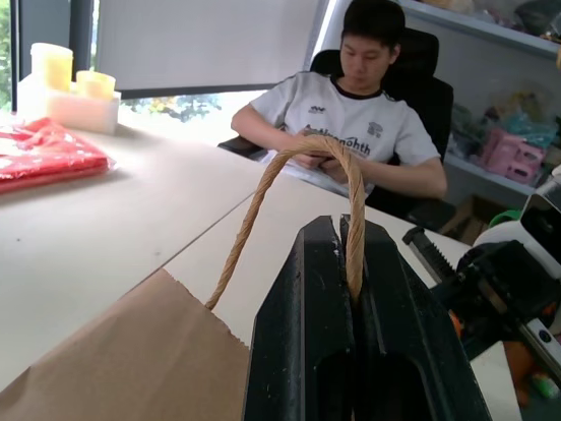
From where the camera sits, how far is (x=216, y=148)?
810 mm

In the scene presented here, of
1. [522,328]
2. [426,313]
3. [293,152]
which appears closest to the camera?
[426,313]

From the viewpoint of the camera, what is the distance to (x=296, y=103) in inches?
45.46

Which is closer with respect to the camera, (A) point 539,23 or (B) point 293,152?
(B) point 293,152

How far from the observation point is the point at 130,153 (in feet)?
2.261

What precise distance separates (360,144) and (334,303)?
1.096 meters

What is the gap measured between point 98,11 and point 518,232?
1052mm

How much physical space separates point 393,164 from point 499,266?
98.8cm

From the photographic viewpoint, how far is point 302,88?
1.159 m

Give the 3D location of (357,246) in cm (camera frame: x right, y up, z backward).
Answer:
(1.4, -0.6, -7.0)

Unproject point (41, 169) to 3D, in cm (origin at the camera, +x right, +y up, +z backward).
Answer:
(-29.3, 5.1, -49.8)

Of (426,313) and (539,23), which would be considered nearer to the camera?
(426,313)

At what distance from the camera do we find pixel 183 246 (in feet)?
1.576

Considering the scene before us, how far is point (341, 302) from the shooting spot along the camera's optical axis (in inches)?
2.46

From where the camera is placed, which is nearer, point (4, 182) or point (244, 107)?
point (4, 182)

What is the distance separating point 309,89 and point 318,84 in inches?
1.20

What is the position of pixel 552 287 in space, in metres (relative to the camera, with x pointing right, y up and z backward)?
(0.139, -0.039, -0.198)

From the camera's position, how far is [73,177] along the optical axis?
544 mm

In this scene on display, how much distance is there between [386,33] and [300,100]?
0.293 m

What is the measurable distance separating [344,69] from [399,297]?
1127 mm

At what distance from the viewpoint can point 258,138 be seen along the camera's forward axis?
1.157 m

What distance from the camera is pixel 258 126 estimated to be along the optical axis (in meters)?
1.165

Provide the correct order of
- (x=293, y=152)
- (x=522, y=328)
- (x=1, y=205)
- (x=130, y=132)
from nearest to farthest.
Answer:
(x=293, y=152) → (x=522, y=328) → (x=1, y=205) → (x=130, y=132)
